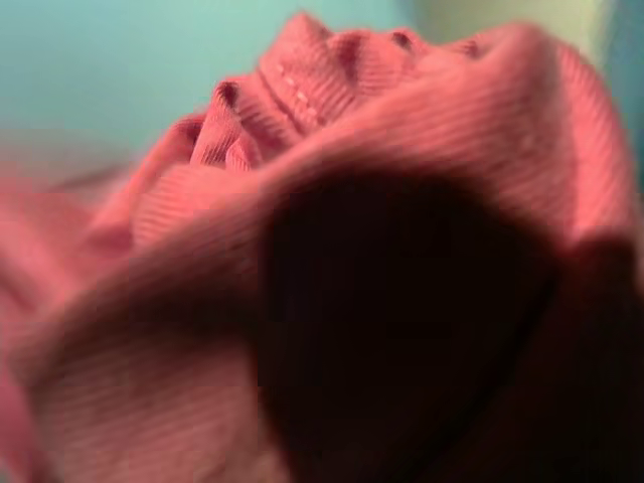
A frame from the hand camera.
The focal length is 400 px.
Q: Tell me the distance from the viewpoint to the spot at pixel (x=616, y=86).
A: 22.2 cm.
